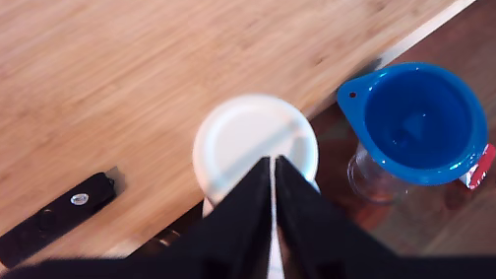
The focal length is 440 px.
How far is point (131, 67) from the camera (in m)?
0.322
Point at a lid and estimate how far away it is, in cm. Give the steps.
Position in the image: (252, 127)
Opposite edges: (193, 158), (312, 129)
Size in the image = √((312 - 193)² + (158 - 129)²) = 122 px
Physical size ≈ 4.4 cm
Distance from the camera = focal length × physical size / size in the image = 440 × 4.4 / 122 = 15.9 cm
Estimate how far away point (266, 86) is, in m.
0.310
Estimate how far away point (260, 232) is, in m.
0.101
